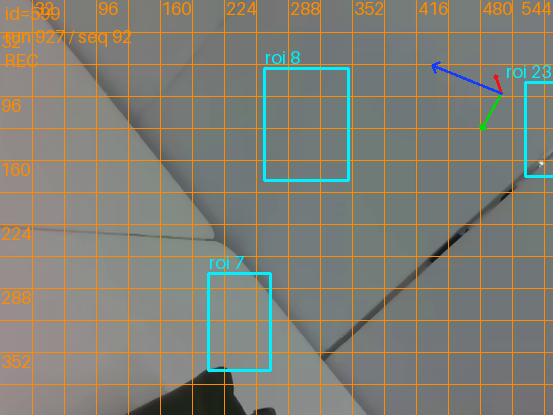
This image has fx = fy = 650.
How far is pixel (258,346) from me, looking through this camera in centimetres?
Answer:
61.9 cm
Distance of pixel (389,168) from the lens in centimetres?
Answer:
70.2 cm
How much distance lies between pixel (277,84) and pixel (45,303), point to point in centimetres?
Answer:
41.9 cm
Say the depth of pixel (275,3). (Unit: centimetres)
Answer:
76.6 cm
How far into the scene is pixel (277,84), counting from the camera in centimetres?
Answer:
76.1 cm
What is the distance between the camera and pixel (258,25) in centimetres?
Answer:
77.4 cm
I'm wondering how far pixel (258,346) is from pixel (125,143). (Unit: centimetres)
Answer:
30.4 cm
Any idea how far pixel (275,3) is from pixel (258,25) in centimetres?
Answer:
3.1 cm
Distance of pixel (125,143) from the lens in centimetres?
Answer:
77.1 cm
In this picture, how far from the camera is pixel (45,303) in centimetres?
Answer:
43.1 cm
